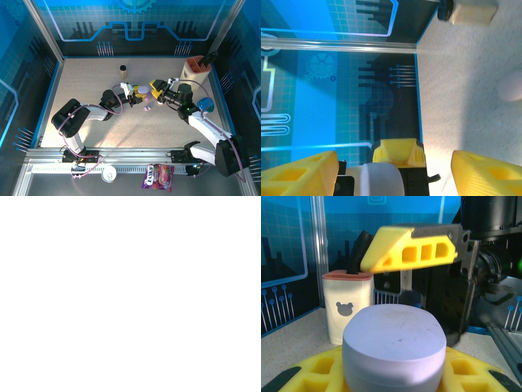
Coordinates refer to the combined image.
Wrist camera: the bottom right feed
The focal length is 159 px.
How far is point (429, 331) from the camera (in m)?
0.062
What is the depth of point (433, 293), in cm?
16.6
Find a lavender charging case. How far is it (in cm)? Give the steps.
Position in the image: (393, 343)
Endpoints: (342, 348), (445, 348)
Apparent span = 445 - 342 = 103 px
Actual span ~ 3.5 cm
Depth = focal length * actual span / apparent span = 159 * 3.5 / 103 = 5.4 cm
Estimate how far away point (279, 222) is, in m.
0.532
